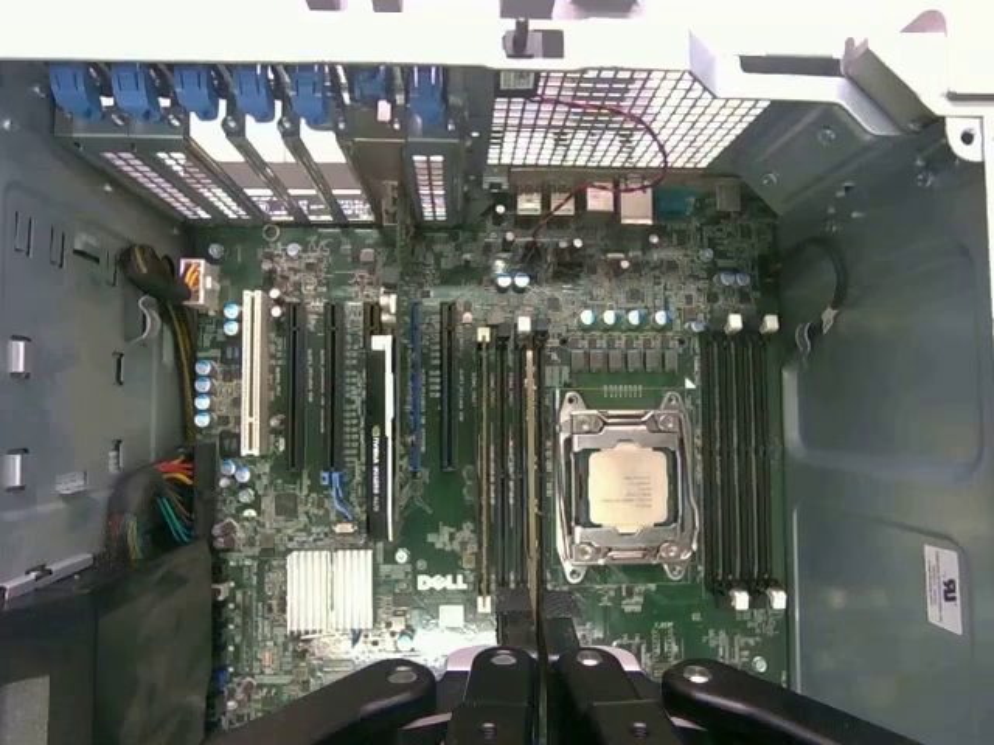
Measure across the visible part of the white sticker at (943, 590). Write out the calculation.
Actual span ~ 3.1 cm
Edges: (941, 547), (945, 630)
Span in the image = sqrt((945 - 941)**2 + (630 - 547)**2) = 83 px
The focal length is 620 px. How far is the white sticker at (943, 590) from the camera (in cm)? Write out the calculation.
Depth = focal length * actual span / span in the image = 620 * 3.1 / 83 = 23.2 cm
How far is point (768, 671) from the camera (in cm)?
33.6
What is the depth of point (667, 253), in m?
0.34
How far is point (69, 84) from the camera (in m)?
0.21
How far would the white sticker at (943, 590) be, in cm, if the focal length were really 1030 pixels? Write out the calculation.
Depth = focal length * actual span / span in the image = 1030 * 3.1 / 83 = 38.5 cm
